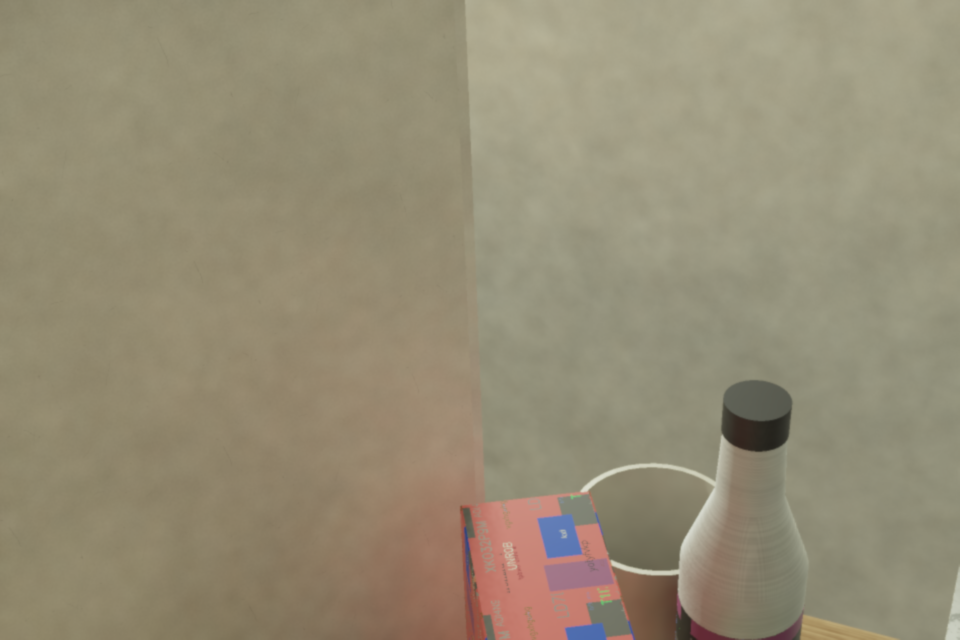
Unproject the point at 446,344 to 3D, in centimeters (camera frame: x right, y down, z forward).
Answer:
(-1.5, 1.1, 67.1)

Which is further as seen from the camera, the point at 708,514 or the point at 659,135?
the point at 659,135

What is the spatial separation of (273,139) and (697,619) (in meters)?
0.308

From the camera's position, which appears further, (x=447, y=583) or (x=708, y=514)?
(x=447, y=583)

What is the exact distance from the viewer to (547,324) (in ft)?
3.979

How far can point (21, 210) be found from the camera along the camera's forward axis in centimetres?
53.2

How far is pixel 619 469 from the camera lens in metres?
0.835

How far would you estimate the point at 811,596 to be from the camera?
125.4 centimetres

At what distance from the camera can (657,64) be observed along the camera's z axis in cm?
105.3

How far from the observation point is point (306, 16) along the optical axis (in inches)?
21.94

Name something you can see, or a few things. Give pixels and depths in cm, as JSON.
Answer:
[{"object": "bottle", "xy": [746, 531], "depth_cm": 67.9}]

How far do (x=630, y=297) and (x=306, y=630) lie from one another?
0.525 m

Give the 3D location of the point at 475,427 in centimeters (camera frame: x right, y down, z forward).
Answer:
(-0.2, 5.1, 71.1)

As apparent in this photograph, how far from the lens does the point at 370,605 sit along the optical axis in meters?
0.724

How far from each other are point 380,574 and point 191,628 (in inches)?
3.77

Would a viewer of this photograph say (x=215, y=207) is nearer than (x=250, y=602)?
Yes

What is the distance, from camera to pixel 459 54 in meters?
0.606

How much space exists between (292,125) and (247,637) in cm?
25.0
